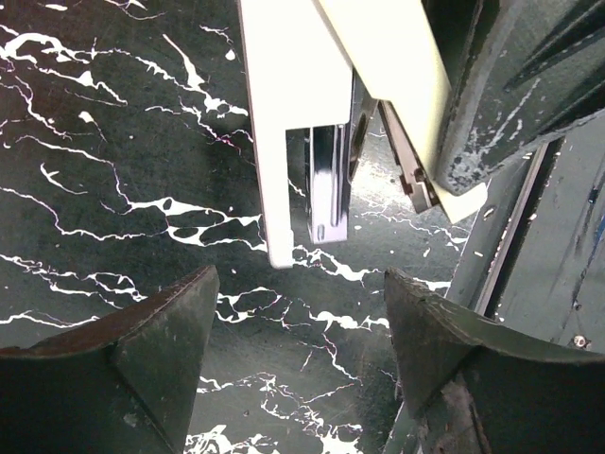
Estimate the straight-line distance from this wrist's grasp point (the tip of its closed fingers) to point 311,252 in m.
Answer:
0.093

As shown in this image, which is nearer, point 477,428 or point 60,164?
point 477,428

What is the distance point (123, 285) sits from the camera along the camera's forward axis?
221 mm

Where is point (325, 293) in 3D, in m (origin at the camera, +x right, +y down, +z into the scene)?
(0.015, 0.042, 0.246)

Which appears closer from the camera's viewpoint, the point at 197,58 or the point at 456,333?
the point at 456,333

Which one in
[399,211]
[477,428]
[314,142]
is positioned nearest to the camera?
[477,428]

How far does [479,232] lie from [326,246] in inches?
4.70

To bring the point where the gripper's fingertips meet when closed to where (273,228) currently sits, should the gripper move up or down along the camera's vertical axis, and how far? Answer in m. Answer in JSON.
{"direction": "up", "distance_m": 0.020}

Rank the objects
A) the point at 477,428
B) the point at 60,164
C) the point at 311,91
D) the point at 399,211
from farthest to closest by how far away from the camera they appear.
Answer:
the point at 399,211, the point at 60,164, the point at 311,91, the point at 477,428

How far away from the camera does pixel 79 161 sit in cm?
21.0

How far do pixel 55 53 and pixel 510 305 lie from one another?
0.340 metres

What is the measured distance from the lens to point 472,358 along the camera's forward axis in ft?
0.246

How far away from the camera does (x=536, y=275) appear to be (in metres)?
0.277

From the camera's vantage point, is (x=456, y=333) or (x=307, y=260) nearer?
(x=456, y=333)

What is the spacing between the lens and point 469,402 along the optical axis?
76mm

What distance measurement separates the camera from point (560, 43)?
0.285 feet

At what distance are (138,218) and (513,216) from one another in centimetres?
26.8

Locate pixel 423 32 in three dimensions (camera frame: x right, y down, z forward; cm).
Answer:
(2.9, -4.8, 8.8)

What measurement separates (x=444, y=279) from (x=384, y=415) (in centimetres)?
10.7

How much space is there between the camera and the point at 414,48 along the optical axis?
0.297 ft

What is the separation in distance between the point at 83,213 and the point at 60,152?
0.036 metres

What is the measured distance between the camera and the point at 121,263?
0.219 metres

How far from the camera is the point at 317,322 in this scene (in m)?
0.247

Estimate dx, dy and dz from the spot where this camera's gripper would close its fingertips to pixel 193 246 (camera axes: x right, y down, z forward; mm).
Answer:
(-66, -10, 77)

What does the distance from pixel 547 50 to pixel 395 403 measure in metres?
0.244

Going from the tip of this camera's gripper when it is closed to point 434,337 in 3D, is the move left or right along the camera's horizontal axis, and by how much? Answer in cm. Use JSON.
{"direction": "right", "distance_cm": 3.6}

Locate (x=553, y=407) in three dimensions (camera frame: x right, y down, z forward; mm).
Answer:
(36, 25, 53)
